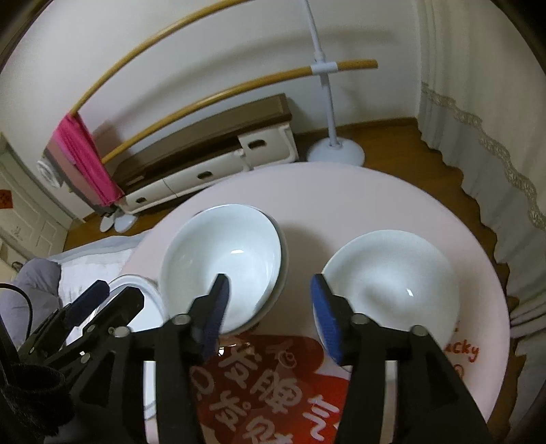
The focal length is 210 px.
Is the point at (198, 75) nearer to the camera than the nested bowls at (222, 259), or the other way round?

the nested bowls at (222, 259)

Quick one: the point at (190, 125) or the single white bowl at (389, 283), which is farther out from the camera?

the point at (190, 125)

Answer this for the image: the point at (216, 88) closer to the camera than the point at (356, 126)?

yep

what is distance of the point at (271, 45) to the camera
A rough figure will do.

861 mm

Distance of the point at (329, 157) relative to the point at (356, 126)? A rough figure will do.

452 mm

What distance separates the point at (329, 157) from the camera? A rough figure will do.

1175 mm

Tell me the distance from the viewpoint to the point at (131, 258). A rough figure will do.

307 mm

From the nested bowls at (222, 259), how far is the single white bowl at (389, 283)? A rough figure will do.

170 mm

